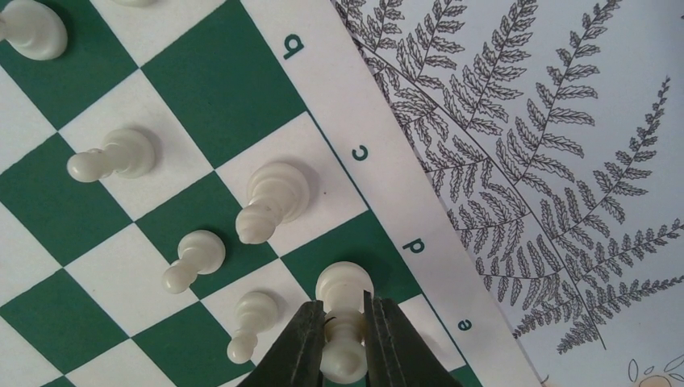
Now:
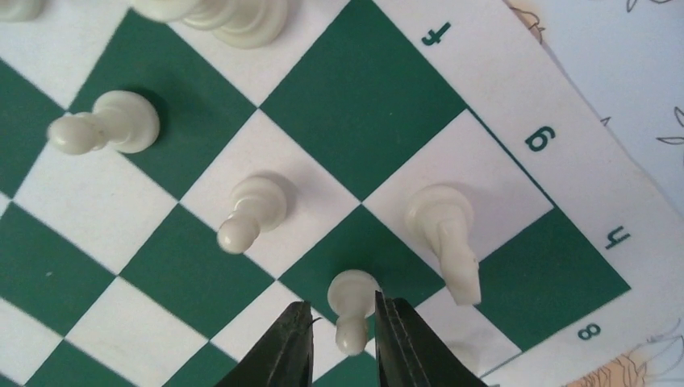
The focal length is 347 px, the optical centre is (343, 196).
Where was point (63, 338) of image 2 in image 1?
out of view
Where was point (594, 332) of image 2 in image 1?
out of view
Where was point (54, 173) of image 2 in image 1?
out of view
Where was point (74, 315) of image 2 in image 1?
out of view
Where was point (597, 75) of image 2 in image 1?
out of view
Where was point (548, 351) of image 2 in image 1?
out of view
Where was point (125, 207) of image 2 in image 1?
out of view
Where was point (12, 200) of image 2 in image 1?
out of view
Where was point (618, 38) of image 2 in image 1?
out of view
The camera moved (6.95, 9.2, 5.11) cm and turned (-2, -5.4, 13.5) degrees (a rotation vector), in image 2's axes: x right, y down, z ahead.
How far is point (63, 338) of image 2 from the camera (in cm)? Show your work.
In image 1: out of view, so can't triangulate
Estimated depth ≈ 12.2 cm
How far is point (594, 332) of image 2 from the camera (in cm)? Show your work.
In image 1: out of view, so can't triangulate
Estimated depth ≈ 10.7 cm
